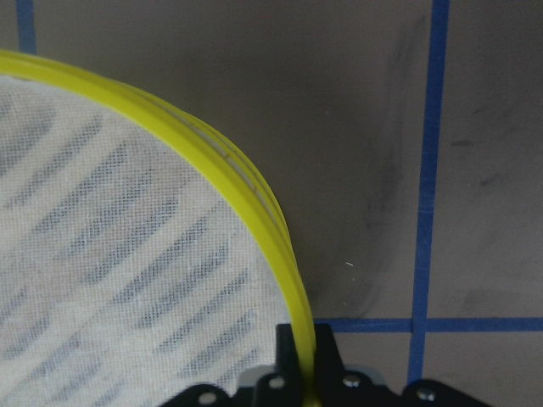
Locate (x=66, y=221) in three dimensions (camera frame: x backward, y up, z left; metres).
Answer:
(-0.150, -0.008, 0.081)

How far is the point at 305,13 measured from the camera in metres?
0.226

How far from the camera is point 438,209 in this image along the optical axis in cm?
24.6

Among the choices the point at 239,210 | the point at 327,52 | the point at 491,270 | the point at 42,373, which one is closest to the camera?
the point at 239,210

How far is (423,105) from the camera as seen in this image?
23.5 cm

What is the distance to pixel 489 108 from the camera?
236 millimetres

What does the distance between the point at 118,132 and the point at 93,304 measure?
2.76 inches

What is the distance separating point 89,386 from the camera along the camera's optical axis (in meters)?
0.163

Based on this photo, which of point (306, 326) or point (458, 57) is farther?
point (458, 57)

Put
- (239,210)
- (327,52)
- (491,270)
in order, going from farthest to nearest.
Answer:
(491,270) > (327,52) > (239,210)

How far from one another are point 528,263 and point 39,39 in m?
0.330

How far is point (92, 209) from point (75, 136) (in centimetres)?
2.8

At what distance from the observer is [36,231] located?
15.0cm

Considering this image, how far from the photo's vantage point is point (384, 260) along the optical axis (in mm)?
251

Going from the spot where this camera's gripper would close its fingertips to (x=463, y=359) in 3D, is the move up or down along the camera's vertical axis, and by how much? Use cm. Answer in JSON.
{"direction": "down", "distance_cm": 4.7}

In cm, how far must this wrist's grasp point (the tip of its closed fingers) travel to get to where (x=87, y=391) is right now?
9.2

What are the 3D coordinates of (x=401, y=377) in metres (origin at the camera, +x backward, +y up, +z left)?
(-0.265, -0.120, -0.085)

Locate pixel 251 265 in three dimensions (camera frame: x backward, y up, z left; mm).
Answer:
(-148, -25, 9)

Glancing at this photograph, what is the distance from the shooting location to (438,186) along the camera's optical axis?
244 mm

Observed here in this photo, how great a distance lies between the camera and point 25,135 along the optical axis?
141mm

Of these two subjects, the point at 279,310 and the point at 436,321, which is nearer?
the point at 279,310

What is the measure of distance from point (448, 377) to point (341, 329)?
8.2 cm

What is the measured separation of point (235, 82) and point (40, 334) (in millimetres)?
161

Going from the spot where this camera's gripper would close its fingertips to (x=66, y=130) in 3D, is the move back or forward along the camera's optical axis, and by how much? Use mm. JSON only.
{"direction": "back", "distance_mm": 19}

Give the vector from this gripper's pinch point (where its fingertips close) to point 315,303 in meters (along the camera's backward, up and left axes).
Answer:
(-0.096, -0.007, -0.014)

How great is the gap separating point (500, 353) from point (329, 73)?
0.711ft
